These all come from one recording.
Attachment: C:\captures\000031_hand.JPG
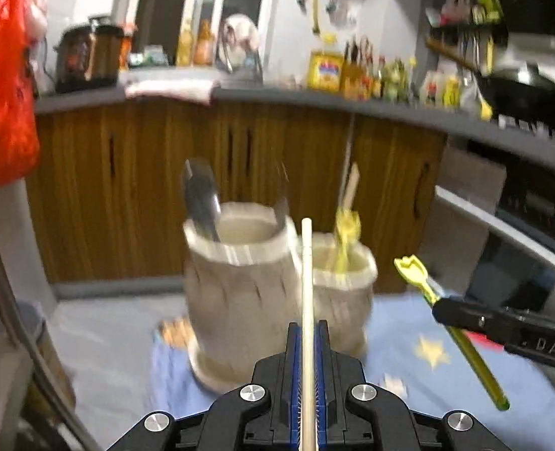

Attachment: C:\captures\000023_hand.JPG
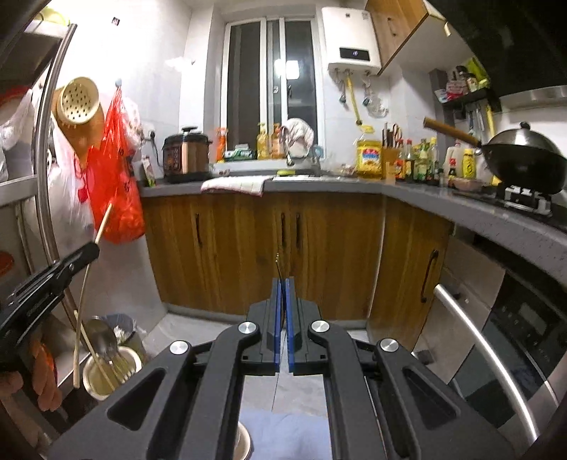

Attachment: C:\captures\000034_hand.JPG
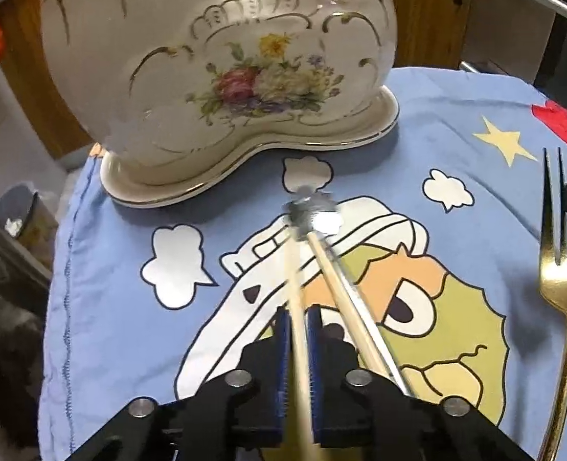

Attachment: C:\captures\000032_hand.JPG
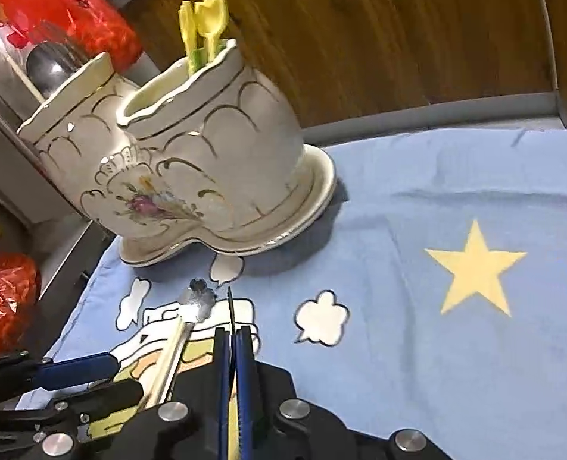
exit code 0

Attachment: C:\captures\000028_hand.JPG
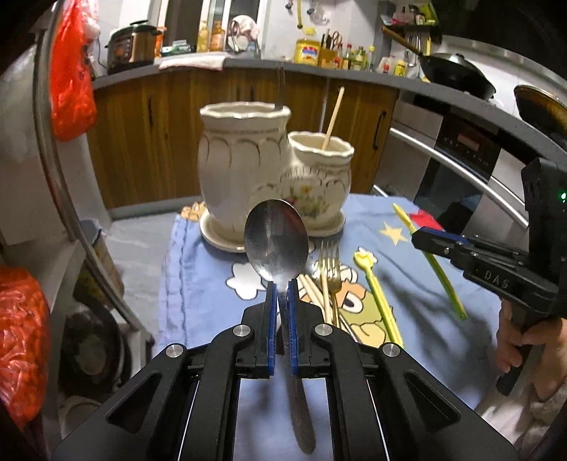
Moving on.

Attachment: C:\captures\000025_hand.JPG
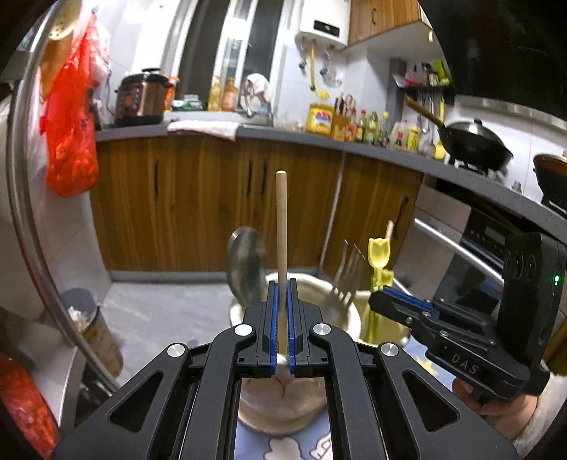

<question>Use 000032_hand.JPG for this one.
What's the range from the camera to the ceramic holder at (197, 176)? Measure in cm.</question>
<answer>17.7 cm</answer>
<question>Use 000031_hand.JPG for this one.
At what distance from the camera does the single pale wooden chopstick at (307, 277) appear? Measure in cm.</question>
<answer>14.0 cm</answer>
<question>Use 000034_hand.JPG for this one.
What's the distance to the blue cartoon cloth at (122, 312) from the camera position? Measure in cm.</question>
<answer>13.5 cm</answer>
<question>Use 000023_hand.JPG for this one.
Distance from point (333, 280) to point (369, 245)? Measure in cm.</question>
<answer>23.4 cm</answer>
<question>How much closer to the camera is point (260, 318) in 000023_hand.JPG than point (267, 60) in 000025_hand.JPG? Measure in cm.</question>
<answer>116.2 cm</answer>
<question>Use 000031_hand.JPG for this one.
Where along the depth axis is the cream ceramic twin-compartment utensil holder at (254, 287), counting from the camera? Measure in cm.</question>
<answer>20.9 cm</answer>
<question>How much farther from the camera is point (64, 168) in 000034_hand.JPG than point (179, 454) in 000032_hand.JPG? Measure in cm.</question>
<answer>94.7 cm</answer>
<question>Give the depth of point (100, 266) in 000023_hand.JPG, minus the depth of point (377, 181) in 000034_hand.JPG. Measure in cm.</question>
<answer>53.2 cm</answer>
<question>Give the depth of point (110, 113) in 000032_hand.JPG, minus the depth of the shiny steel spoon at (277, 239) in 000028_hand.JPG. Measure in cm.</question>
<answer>5.4 cm</answer>
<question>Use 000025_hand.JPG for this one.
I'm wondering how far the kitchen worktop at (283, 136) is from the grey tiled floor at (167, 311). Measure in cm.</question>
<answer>93.4 cm</answer>
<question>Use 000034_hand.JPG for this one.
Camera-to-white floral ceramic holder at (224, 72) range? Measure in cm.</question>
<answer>11.5 cm</answer>
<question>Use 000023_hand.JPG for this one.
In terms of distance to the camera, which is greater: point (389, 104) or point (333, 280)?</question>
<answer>Point (389, 104)</answer>
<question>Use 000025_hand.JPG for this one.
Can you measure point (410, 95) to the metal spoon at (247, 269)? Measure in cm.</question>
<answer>154.1 cm</answer>
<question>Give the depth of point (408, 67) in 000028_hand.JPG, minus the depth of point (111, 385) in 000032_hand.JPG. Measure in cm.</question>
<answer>69.9 cm</answer>
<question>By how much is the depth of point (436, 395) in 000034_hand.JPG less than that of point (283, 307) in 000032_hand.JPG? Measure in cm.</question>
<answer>9.7 cm</answer>
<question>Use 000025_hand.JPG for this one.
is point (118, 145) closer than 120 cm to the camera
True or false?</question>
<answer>True</answer>
